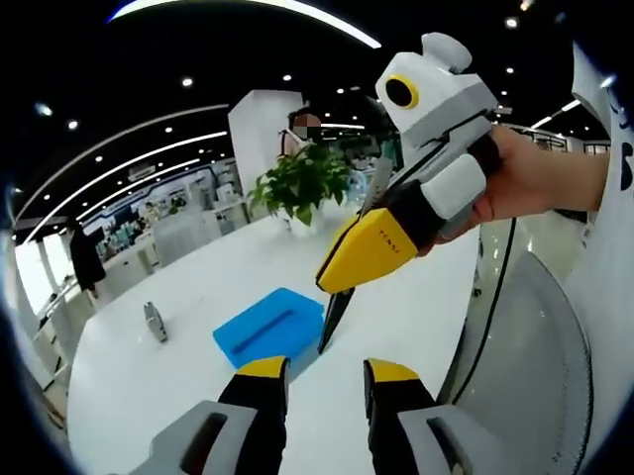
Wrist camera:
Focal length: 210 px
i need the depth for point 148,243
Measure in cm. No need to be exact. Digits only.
195

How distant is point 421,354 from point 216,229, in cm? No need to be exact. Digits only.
269

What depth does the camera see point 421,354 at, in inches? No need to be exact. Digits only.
10

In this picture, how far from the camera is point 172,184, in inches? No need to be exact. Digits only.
154

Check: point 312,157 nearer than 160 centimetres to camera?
yes

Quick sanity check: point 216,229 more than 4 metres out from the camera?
no

